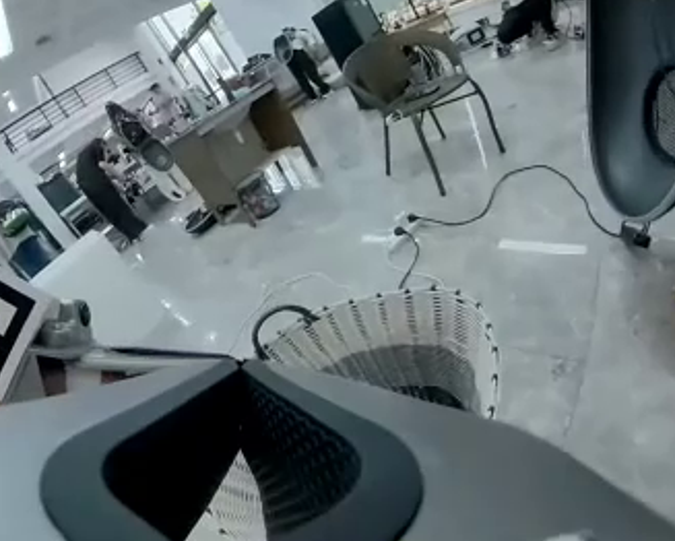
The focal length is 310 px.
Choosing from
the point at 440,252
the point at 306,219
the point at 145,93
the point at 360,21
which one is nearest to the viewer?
the point at 440,252

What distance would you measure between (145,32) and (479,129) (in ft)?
14.538

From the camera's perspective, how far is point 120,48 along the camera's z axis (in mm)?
2915

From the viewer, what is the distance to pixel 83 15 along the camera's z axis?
201.8 centimetres

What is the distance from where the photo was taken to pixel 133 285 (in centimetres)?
165.6

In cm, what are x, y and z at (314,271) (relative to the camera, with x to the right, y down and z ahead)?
(-9.4, 0.5, 133.3)

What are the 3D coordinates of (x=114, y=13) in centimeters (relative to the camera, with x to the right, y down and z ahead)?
(-269.2, -328.4, 239.3)

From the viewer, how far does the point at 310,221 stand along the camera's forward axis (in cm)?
166.4

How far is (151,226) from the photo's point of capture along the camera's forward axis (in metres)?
3.164

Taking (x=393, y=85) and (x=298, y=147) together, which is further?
(x=298, y=147)

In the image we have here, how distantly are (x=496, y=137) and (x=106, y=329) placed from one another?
2.288 m

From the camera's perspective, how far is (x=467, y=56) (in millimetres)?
2712

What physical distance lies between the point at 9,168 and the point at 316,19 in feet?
12.527

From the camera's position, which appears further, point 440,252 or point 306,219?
point 306,219

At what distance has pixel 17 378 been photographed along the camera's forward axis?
0.327 ft

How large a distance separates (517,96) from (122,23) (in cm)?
444.2

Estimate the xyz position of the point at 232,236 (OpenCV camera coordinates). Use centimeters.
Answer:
(-69.3, -21.7, 197.1)

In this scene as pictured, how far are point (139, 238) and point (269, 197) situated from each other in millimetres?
1984

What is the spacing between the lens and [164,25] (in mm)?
3082

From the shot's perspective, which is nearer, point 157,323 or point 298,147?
point 157,323

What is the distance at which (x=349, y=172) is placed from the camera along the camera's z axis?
1.923m

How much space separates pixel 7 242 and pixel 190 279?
2401mm

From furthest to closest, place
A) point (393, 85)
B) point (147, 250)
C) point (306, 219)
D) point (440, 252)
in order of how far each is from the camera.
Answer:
1. point (147, 250)
2. point (306, 219)
3. point (393, 85)
4. point (440, 252)
